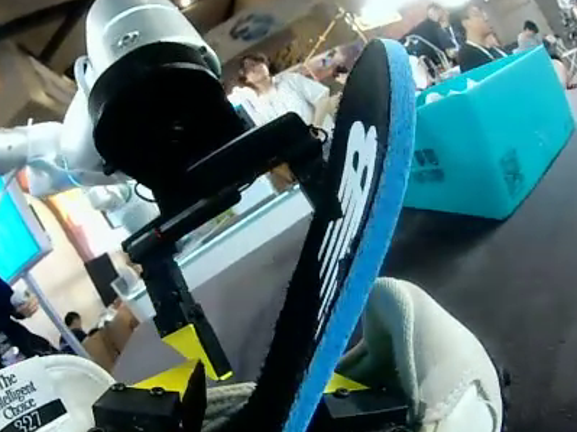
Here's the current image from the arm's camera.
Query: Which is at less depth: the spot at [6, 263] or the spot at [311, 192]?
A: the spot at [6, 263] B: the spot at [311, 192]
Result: B
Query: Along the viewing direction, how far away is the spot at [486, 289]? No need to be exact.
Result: 0.2 m
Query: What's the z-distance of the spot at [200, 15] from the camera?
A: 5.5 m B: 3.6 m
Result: A
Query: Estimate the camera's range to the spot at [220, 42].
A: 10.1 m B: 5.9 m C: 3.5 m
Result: B
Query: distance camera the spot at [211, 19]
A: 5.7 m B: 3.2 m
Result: A
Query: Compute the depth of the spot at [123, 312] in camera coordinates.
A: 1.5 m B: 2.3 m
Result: A
